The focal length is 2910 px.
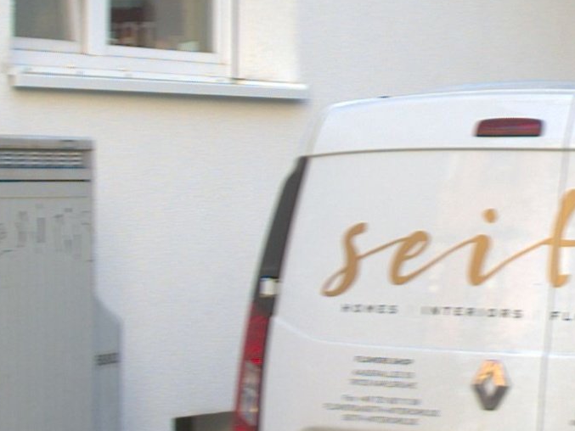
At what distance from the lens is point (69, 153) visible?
9.09 m

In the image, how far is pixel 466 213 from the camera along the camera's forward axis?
6.87 meters

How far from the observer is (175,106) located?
10.4m

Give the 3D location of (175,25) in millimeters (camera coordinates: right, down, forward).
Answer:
(-512, -861, 13314)

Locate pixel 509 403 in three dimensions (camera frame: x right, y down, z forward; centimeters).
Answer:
(52, 44, 676)

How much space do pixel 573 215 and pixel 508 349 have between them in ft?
1.13

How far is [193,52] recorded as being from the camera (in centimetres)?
1147

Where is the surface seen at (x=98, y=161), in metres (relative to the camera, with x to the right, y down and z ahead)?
(-0.60, -0.17, 9.19)

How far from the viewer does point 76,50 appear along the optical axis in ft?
34.0

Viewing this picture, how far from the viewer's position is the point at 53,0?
10242 millimetres

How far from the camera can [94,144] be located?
9.96m

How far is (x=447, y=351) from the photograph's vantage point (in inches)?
271

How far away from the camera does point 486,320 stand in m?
6.84
